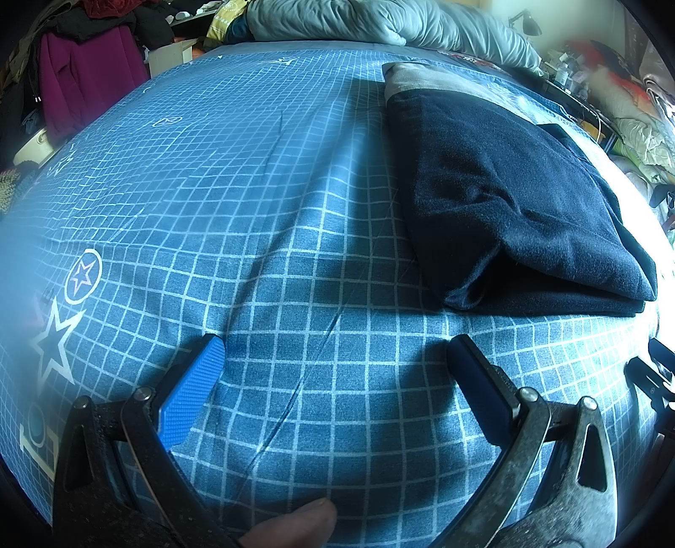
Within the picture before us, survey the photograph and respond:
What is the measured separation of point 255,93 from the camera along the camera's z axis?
23.4 centimetres

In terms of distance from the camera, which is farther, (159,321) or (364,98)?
(364,98)

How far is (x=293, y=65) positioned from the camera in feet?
1.104

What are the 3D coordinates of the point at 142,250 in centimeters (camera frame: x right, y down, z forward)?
(-9.6, -1.2, 10.5)

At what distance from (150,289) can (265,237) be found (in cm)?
5.8

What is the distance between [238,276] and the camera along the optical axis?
99mm

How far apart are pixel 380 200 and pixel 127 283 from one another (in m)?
0.131

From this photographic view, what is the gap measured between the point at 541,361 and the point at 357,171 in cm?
13.6

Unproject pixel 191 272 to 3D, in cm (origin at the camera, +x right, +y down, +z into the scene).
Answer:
(-6.0, -0.1, 9.9)

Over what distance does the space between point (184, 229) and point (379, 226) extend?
9.4 centimetres

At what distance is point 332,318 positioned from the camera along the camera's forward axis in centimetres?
9.3

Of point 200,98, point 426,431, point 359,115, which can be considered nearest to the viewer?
point 426,431

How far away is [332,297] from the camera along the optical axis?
0.322 ft

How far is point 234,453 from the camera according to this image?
2.55 inches

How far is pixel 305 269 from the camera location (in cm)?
10.2

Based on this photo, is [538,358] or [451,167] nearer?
[538,358]

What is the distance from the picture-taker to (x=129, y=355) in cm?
7.6

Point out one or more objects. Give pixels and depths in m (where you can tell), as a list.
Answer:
- bed (262, 177): 0.135 m
- folded navy garment (506, 202)
